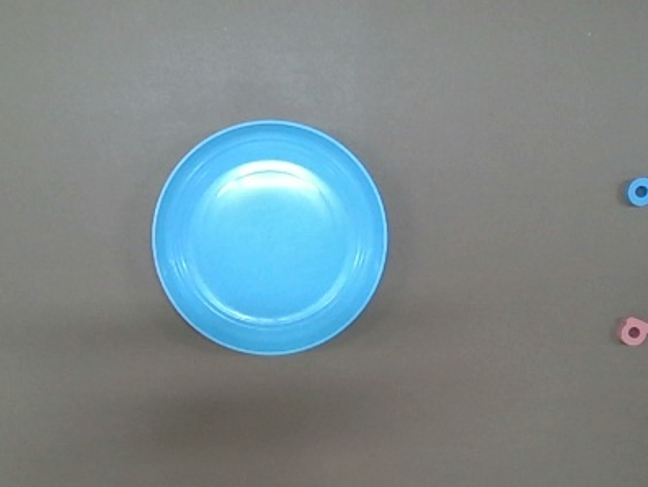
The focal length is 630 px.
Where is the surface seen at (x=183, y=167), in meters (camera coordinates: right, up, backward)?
(-0.116, 0.062, -0.523)

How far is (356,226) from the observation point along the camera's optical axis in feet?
1.821

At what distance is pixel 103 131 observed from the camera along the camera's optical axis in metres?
0.535

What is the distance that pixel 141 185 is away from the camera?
54.2 cm

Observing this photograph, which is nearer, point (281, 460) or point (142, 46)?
point (142, 46)

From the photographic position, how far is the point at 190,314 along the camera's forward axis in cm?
53.5

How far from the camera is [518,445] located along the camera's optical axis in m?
0.599

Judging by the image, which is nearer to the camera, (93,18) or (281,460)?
(93,18)

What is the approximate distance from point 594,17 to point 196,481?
21.34 inches

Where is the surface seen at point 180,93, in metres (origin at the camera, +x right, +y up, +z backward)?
(-0.122, 0.125, -0.540)

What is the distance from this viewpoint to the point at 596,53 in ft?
1.890

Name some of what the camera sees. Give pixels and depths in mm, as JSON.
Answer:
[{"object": "blue plate", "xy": [270, 237], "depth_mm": 553}]

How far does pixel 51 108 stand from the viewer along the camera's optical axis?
1.734ft

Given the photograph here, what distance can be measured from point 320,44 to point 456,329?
0.908 ft

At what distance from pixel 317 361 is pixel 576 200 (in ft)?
0.900

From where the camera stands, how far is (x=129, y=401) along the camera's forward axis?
0.555m

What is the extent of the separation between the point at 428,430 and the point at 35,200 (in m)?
0.410
